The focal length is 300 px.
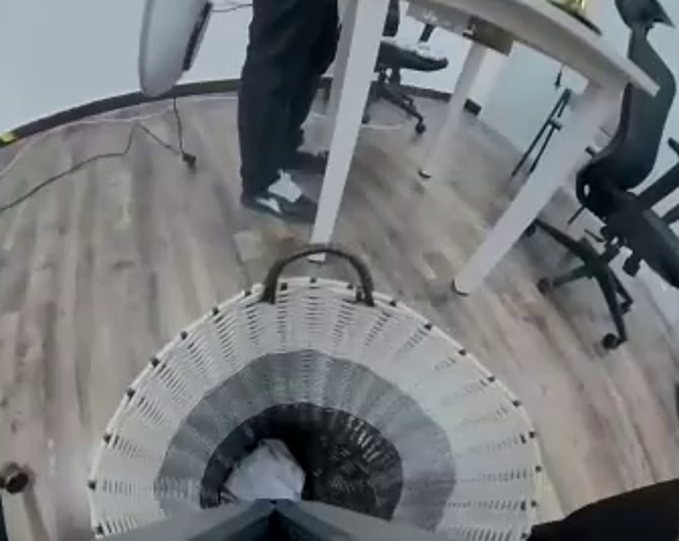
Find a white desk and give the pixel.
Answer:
[494, 15]

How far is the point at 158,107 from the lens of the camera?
5.334 ft

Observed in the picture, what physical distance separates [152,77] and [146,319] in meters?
0.607

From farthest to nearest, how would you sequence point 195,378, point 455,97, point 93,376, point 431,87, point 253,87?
1. point 431,87
2. point 455,97
3. point 253,87
4. point 93,376
5. point 195,378

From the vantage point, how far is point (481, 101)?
265.6 centimetres

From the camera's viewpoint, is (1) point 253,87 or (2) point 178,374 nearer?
(2) point 178,374

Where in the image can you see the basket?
[320, 360]

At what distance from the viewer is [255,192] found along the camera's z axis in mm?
1016

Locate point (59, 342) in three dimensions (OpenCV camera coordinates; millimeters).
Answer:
(-722, 150, 572)

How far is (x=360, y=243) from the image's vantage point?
1076mm

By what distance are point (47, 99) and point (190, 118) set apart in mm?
962

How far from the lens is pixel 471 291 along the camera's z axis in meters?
1.012

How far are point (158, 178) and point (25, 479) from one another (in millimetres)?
1139

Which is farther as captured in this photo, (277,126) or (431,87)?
(431,87)

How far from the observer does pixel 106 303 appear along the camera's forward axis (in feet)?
2.238

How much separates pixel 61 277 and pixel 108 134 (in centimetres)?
108.4

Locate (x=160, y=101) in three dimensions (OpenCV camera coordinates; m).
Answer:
(-1.050, -1.135, 1.688)

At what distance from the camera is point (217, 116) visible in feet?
5.232

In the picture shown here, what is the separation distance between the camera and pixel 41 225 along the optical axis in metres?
0.839
